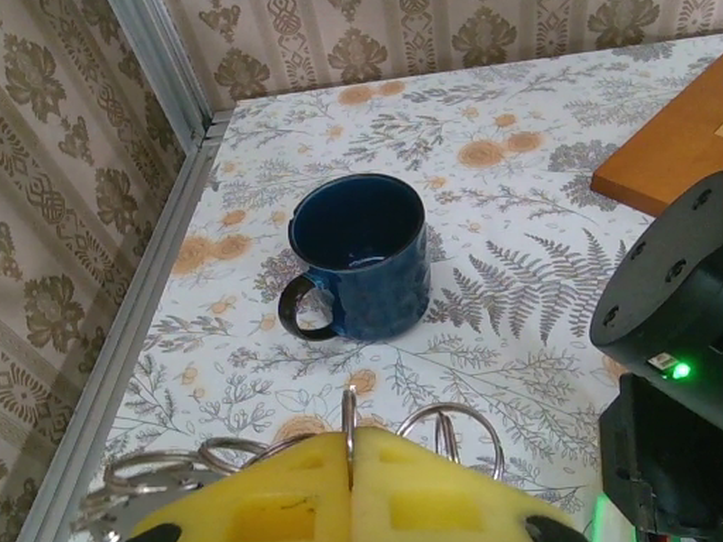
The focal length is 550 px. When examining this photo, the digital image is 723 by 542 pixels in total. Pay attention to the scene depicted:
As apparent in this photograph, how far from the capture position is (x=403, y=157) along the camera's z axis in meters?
0.528

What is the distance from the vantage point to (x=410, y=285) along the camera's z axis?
35.6cm

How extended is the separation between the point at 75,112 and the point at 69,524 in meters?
0.348

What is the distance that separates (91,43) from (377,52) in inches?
11.88

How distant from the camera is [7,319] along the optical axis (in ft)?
1.321

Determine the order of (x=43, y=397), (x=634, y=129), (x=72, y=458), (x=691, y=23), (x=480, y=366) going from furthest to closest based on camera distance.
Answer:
(x=691, y=23)
(x=634, y=129)
(x=43, y=397)
(x=72, y=458)
(x=480, y=366)

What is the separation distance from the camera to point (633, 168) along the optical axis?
435 millimetres

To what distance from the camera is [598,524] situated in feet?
0.958

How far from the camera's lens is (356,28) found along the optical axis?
60.1 centimetres

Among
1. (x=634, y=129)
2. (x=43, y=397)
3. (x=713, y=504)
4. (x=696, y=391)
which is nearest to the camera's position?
(x=696, y=391)

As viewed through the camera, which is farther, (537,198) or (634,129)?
(634,129)

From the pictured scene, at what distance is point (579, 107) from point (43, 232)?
495 millimetres

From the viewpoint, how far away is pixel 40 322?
0.435m

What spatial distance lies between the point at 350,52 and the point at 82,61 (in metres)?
0.284

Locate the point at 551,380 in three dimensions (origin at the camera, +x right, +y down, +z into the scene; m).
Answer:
(0.119, 0.069, 0.351)

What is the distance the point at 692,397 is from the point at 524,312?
0.828 feet

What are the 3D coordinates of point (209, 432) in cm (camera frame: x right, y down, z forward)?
(-10.3, 10.9, 37.0)

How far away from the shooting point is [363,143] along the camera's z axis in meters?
0.554

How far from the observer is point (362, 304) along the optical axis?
0.354 meters

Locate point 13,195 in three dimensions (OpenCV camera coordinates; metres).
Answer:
(-0.271, -0.059, 0.414)

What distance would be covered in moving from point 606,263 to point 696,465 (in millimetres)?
213

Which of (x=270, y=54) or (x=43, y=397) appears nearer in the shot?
(x=43, y=397)

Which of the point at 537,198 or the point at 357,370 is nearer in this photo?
the point at 357,370
